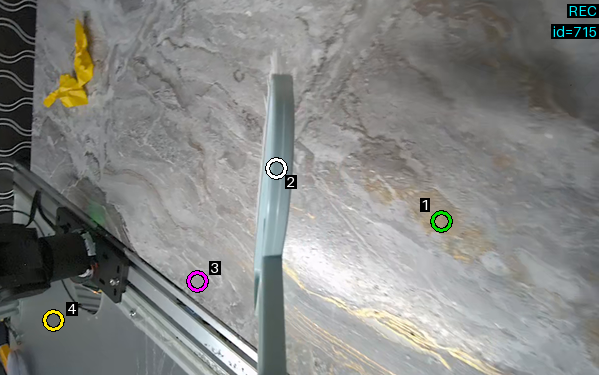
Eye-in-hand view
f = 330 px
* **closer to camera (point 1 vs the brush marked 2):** brush marked 2
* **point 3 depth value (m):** 0.386
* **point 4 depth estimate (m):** 0.580
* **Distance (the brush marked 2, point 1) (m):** 0.187
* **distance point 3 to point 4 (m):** 0.413
